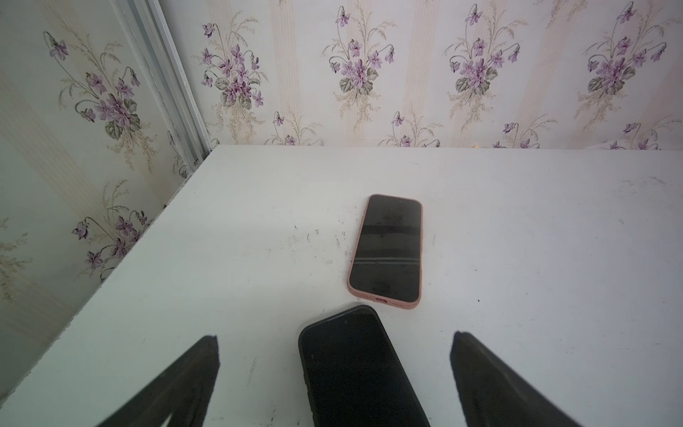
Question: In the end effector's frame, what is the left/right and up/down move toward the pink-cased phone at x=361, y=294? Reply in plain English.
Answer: Aligning the claw with the pink-cased phone at x=361, y=294 in the gripper frame takes 2.4 centimeters to the right and 9.0 centimeters down.

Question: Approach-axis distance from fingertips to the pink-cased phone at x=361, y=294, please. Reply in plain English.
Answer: About 11.6 centimeters.

